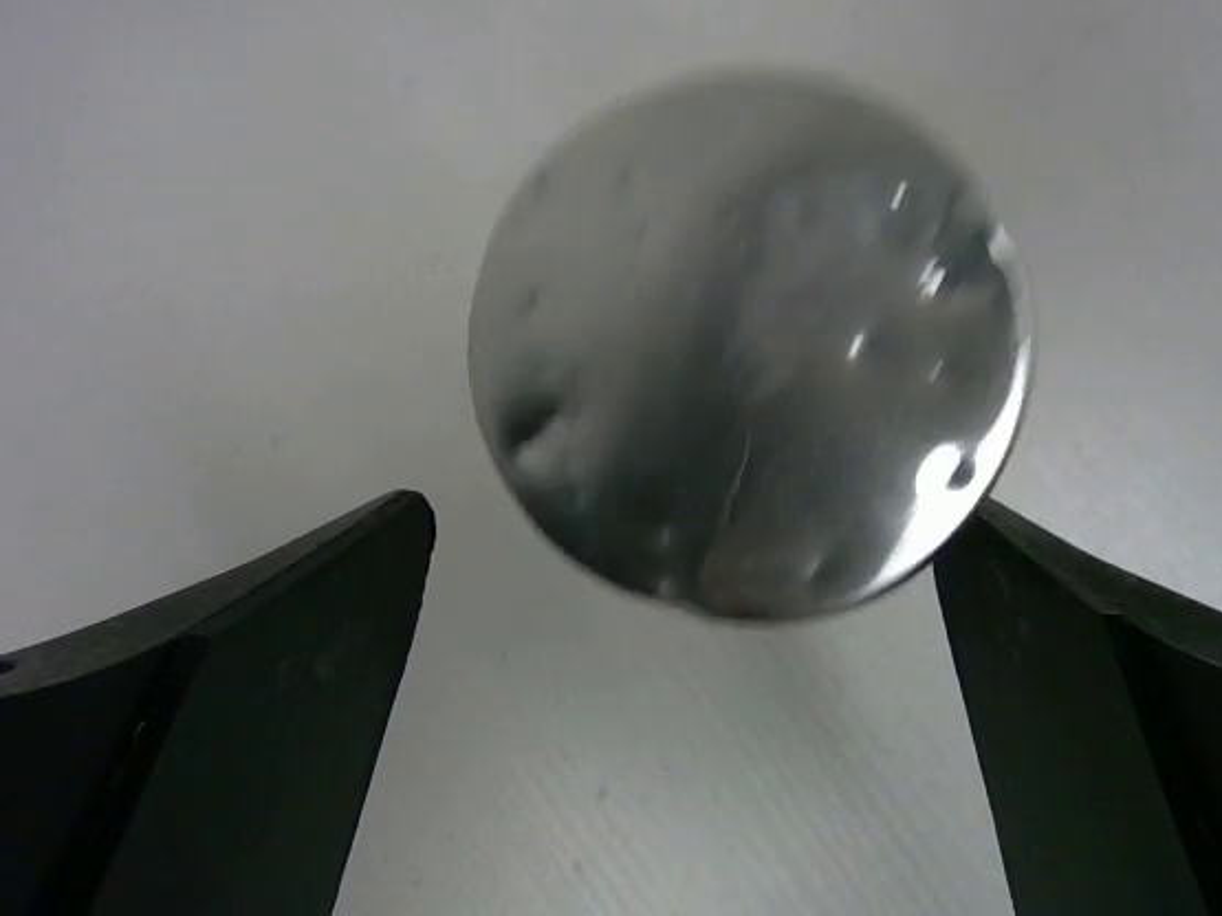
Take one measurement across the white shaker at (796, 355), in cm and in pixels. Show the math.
Actual size ≈ 5.7 cm
Opposite edges: (479, 271), (1021, 416)
Apparent size = sqrt((1021 - 479)^2 + (416 - 271)^2) = 561 px
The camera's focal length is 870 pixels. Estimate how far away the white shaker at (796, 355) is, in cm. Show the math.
Distance = focal length * actual size / apparent size = 870 * 5.7 / 561 = 8.8 cm
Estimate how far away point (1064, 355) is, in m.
0.226
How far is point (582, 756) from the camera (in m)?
0.224
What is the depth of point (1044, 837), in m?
0.100
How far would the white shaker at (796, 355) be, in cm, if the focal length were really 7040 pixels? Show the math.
Distance = focal length * actual size / apparent size = 7040 * 5.7 / 561 = 71.5 cm
